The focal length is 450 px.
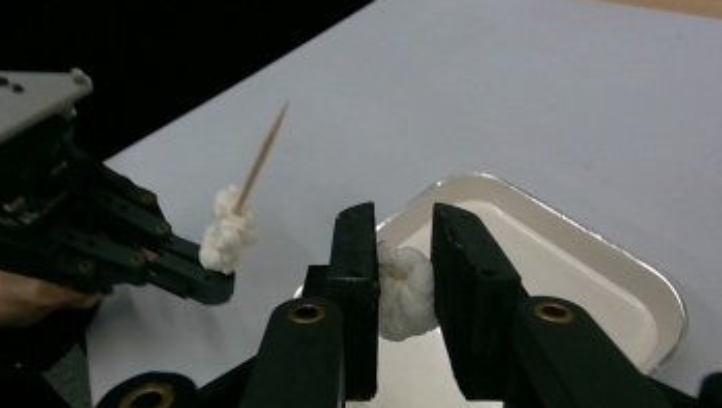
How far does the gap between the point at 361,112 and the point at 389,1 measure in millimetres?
238

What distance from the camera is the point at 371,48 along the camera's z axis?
0.484 m

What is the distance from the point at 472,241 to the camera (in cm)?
8.6

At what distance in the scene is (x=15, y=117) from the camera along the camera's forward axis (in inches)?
6.47

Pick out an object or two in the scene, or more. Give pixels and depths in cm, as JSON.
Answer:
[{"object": "tray", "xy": [652, 282], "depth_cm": 19.8}]

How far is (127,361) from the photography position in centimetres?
28.8

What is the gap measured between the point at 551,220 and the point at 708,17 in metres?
0.241

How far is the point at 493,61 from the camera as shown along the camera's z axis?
39.2 centimetres

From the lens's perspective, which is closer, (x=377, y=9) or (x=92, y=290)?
(x=92, y=290)

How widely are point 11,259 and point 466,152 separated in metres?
0.267

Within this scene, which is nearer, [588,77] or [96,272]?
[96,272]

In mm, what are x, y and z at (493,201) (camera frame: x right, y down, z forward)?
(80, -1, 272)

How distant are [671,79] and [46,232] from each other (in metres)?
0.379

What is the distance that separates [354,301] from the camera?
0.075 metres

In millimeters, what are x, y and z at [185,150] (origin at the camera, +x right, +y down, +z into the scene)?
(-179, -55, 461)

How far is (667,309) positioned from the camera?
191 millimetres

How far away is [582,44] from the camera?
367 mm

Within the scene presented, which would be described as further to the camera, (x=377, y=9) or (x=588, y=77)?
(x=377, y=9)
